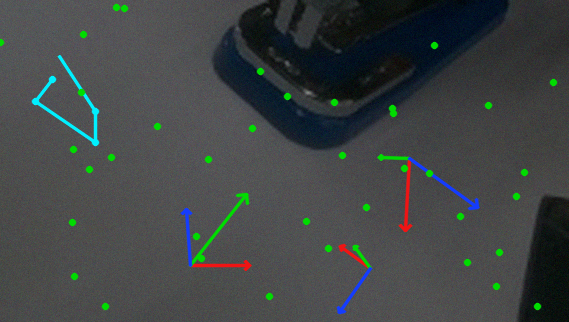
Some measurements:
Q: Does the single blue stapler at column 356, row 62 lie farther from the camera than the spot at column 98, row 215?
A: yes
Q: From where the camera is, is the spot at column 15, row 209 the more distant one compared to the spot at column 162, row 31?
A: no
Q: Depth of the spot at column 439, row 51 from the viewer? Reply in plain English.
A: 240 millimeters.
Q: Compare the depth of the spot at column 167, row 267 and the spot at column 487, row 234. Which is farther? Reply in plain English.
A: Farther: the spot at column 487, row 234
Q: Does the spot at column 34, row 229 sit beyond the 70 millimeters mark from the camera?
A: yes
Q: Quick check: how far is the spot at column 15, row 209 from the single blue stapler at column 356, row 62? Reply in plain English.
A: roughly 121 millimeters
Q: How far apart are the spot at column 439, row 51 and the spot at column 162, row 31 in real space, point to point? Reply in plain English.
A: Close to 105 millimeters.
